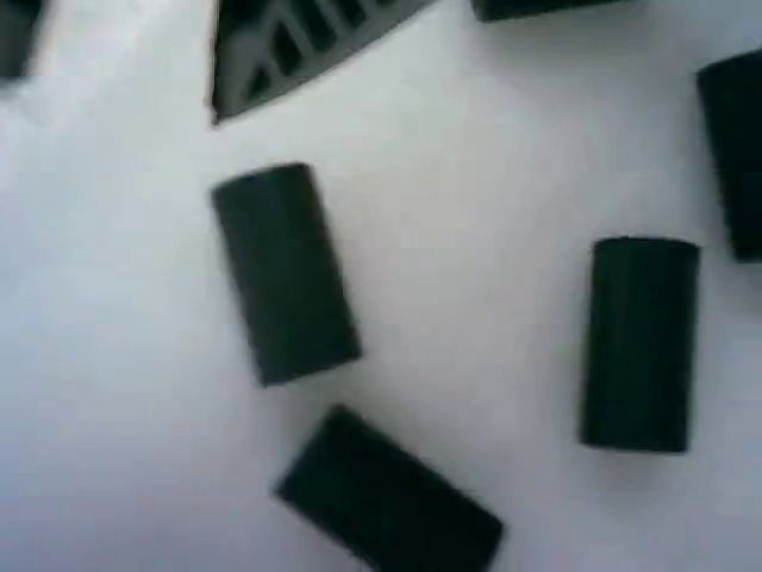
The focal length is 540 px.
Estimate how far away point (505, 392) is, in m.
0.23
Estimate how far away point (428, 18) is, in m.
0.22
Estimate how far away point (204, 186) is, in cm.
21.3
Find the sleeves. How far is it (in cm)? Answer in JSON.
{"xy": [286, 273], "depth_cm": 19.6}
